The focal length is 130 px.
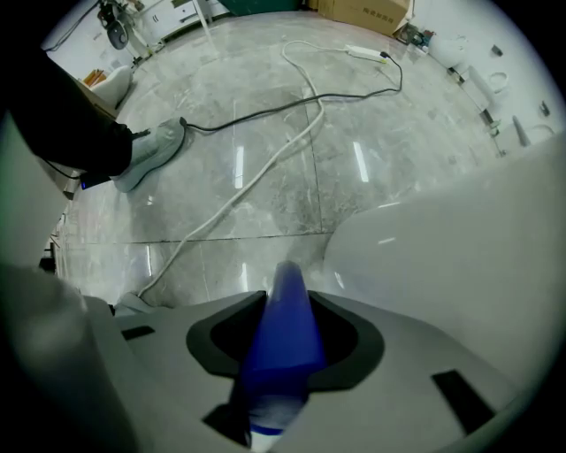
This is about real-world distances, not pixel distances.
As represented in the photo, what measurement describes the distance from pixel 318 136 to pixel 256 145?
138 mm

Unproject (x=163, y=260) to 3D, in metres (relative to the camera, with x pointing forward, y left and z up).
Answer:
(0.237, 0.280, -0.079)

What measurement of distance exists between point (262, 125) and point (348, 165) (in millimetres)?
212

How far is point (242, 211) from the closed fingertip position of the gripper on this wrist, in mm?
176

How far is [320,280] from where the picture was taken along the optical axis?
23.5 cm

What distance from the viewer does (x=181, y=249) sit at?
23.7 centimetres

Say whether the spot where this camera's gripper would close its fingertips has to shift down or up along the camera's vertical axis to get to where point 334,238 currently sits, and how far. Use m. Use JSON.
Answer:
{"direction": "up", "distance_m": 0.030}

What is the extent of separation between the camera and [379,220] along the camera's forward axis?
0.242 metres

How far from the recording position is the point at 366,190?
247 mm

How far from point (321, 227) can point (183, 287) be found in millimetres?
313

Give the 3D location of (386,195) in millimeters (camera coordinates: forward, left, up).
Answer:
(246, -221, 66)

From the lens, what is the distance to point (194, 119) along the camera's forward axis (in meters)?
0.267

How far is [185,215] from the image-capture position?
24.5 cm

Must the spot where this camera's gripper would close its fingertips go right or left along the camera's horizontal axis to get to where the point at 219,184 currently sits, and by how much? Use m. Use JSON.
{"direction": "left", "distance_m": 0.126}

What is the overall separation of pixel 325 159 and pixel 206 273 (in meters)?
0.333

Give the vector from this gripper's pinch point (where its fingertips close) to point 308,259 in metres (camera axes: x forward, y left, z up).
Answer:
(0.131, -0.048, -0.008)

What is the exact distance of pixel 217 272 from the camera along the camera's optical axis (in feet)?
0.767

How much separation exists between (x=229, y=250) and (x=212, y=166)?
0.598 ft

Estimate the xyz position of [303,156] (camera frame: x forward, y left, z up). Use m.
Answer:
(0.252, -0.037, 0.143)

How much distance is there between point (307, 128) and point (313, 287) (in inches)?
13.05

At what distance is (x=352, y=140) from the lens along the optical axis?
10.06 inches

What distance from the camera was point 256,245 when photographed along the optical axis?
23.8 centimetres
